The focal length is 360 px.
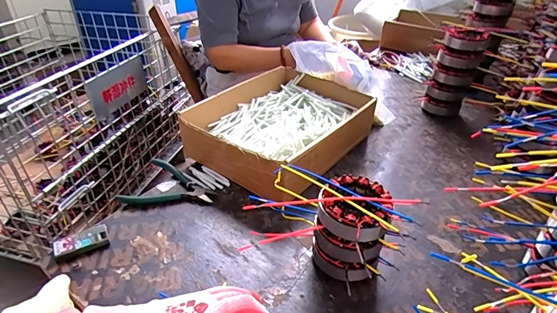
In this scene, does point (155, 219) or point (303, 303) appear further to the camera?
point (155, 219)

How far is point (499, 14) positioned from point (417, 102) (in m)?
0.283

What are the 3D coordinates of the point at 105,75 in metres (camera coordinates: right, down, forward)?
(-0.495, -0.231, 1.017)

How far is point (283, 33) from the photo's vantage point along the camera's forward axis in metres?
1.106

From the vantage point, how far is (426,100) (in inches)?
32.85

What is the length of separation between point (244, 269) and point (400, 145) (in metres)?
0.429

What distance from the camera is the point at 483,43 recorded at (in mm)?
743

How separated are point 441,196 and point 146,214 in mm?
485

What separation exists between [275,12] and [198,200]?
0.691m

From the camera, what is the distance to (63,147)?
3.794ft

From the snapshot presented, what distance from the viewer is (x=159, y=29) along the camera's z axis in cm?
118.6

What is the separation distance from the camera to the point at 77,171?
1018 mm

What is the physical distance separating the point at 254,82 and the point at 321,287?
0.452 meters

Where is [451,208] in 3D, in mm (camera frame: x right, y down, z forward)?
(282, 86, 581)

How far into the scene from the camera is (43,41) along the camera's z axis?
1.500 metres

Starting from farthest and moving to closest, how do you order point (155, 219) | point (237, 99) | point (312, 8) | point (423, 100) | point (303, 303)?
point (312, 8) > point (423, 100) > point (237, 99) > point (155, 219) > point (303, 303)

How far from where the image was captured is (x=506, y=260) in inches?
19.23

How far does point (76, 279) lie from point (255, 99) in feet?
1.477

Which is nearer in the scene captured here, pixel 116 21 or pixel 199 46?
pixel 199 46

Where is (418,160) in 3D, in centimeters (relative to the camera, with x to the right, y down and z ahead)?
(27.1, 0.8, 69.1)

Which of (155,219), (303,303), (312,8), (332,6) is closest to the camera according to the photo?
(303,303)

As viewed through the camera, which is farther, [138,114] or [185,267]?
[138,114]

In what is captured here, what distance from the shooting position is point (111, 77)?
1.035 meters
